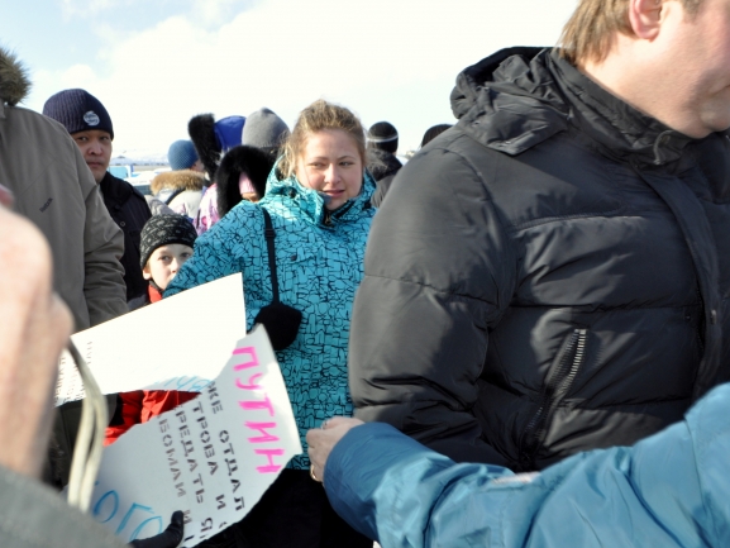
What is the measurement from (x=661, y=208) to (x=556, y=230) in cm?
26

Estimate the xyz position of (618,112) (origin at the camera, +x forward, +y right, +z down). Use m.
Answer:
(1.51, 0.54, -0.35)

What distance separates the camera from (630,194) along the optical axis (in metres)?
1.51

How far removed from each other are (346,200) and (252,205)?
39cm

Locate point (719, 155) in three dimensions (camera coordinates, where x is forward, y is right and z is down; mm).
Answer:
(1719, 851, -286)

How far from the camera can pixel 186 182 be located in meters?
5.41

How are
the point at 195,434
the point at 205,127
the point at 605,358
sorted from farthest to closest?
the point at 205,127 → the point at 605,358 → the point at 195,434

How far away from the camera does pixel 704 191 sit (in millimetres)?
1639

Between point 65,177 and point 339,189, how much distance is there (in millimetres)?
1128

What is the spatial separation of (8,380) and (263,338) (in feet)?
3.26

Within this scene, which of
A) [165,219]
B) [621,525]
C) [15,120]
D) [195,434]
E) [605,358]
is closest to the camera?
[621,525]

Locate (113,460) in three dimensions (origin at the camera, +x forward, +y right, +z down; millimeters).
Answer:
(1170, -428, 316)

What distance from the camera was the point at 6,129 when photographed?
204 cm

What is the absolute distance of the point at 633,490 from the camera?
0.82 metres

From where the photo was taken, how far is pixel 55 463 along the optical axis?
1.00 metres

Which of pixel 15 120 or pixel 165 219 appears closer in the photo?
pixel 15 120

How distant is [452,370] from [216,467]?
0.49 metres

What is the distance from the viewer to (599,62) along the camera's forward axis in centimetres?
158

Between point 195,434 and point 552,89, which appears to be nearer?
point 195,434

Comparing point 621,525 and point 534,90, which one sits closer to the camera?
point 621,525

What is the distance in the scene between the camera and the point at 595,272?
143cm

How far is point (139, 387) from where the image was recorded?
1.21m

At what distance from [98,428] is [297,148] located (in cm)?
254
